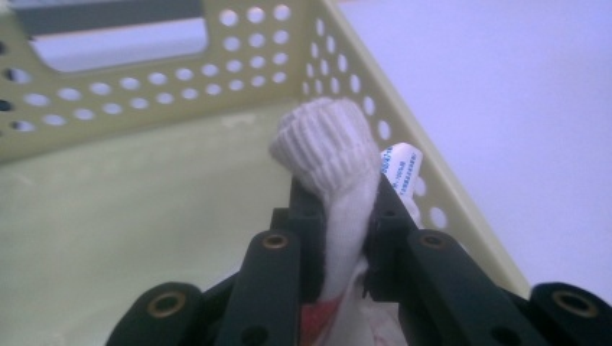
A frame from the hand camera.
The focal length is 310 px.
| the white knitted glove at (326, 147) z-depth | 3.2 in |
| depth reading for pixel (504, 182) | 8.8 in |
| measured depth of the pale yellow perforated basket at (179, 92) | 7.5 in |
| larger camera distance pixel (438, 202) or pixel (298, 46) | pixel (298, 46) |
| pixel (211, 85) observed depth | 7.7 in |
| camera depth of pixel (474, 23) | 12.6 in |
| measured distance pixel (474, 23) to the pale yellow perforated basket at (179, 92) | 11.8 in |
